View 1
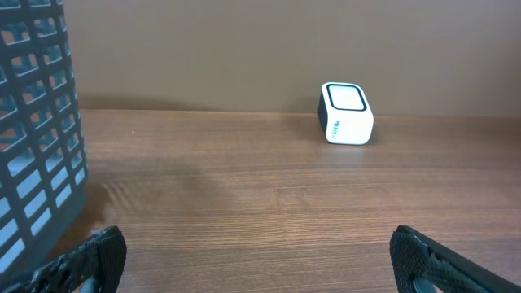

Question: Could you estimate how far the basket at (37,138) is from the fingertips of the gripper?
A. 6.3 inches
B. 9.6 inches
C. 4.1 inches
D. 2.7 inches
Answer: B.

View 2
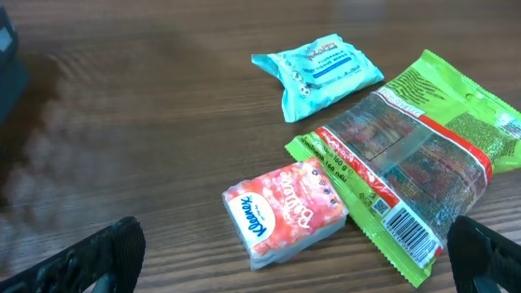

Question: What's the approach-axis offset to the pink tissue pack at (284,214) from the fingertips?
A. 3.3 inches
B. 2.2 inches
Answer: A.

